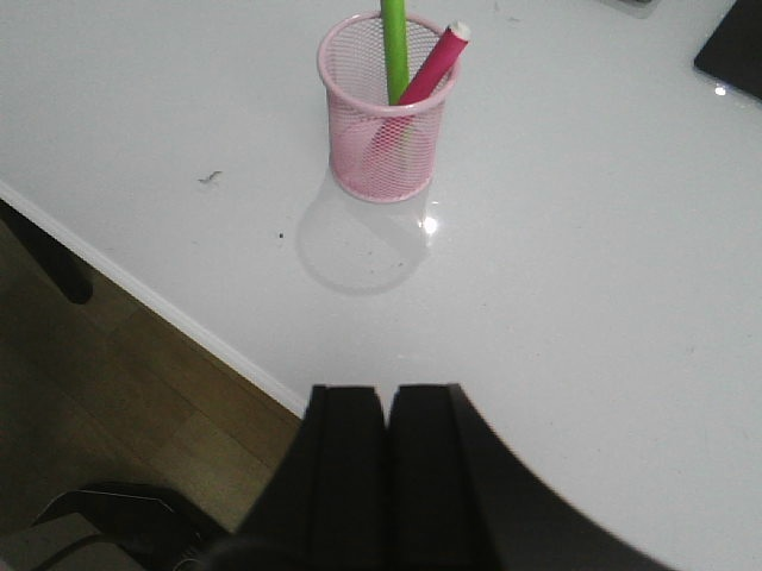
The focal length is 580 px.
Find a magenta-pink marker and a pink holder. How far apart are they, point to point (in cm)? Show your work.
Magenta-pink marker: pixel (456, 36), depth ≈ 35.0 cm
Pink holder: pixel (382, 143), depth ≈ 37.9 cm
Offset in the image plane ≈ 7.2 cm
Depth offset = 37.9 - 35.0 = 2.9 cm
Total distance = √(offset in the image plane² + depth offset²) = √(7.2² + 2.9²) = 7.8 cm
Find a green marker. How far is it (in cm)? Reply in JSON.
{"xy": [395, 56], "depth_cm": 38.7}
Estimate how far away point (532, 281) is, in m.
0.411
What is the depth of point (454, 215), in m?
0.435
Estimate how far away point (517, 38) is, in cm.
52.6
